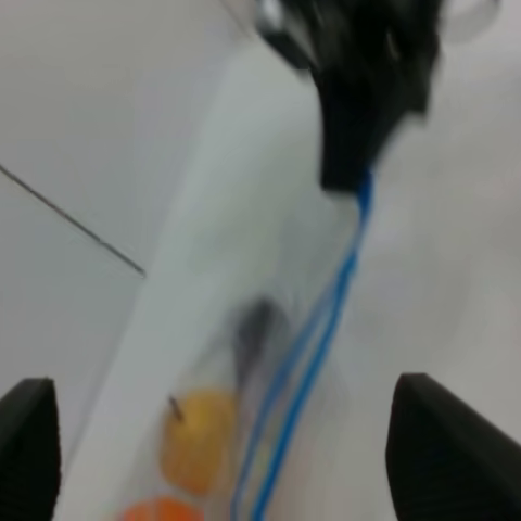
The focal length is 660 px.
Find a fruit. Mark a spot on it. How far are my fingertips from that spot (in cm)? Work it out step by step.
Where the fingertips would meet: pixel (228, 425), depth ~ 12.4 cm
Fruit: pixel (200, 422), depth ~ 45.5 cm
Ahead = object depth - fingertip depth = 45.5 - 12.4 = 33.1 cm
Right of the fingertips ~ -1.0 cm
Down from the fingertips ~ 7.9 cm
Distance = sqrt(ahead**2 + right**2 + down**2) = sqrt(33.1**2 + (-1.0)**2 + 7.9**2) = 34.0 cm
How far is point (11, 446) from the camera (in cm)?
9.8
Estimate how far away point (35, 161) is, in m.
0.580
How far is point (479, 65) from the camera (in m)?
0.454
